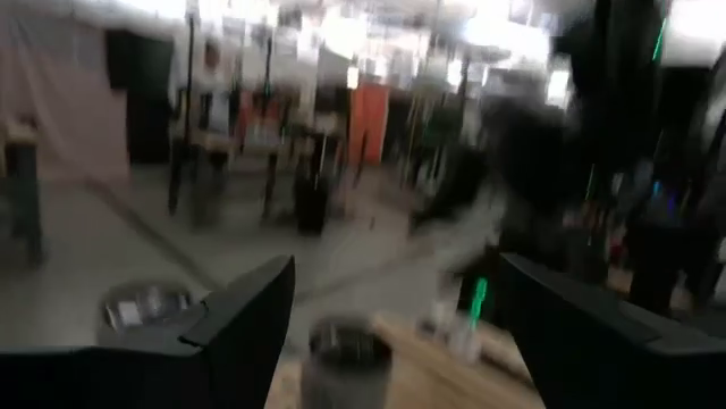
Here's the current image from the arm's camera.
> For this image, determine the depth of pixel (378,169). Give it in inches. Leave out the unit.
204.9
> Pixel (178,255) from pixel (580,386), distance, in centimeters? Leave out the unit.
316.4
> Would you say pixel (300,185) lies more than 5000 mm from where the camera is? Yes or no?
No.
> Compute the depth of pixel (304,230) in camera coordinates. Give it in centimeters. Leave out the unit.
375.5
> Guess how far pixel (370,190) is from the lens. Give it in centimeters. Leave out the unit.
526.7
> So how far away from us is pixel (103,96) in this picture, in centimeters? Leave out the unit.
387.3
